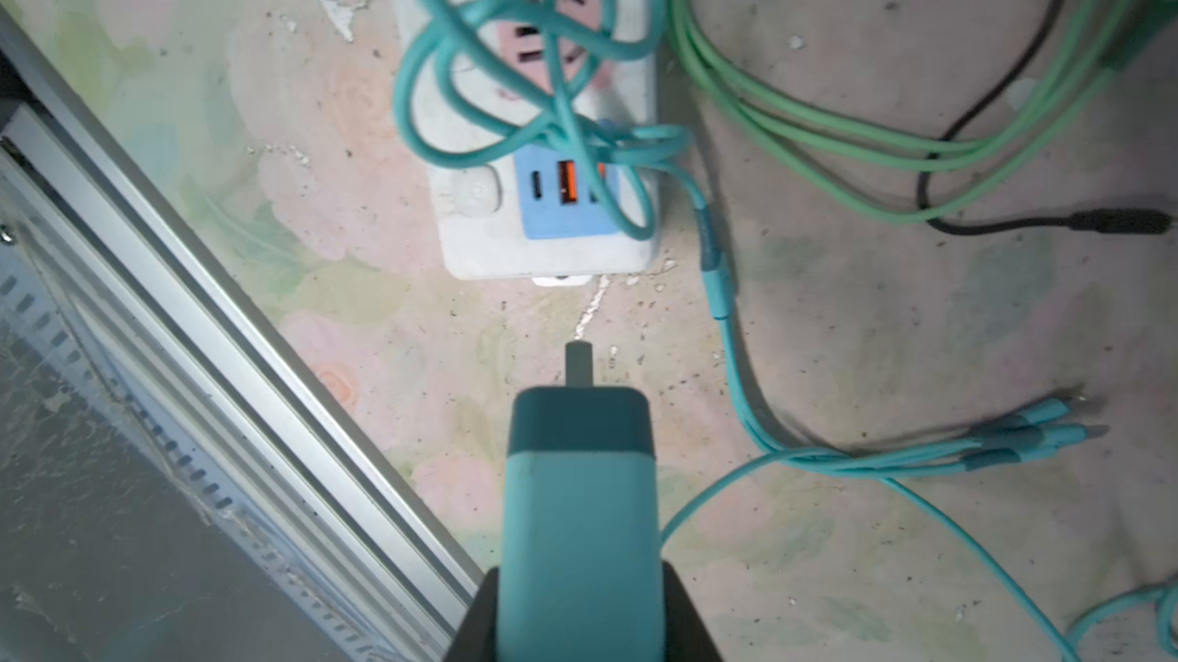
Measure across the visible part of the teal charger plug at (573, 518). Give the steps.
True size ≈ 2.5 cm
Opposite edges: (505, 518), (658, 518)
Size in the image = 658 − 505 = 153 px
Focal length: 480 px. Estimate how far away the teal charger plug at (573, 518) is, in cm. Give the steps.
Depth = focal length × true size / size in the image = 480 × 2.5 / 153 = 7.8 cm
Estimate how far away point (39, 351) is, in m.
0.26
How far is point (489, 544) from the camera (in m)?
0.27
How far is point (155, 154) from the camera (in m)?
0.21
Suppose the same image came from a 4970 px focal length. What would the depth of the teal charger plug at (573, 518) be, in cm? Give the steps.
Depth = focal length × true size / size in the image = 4970 × 2.5 / 153 = 81.2 cm
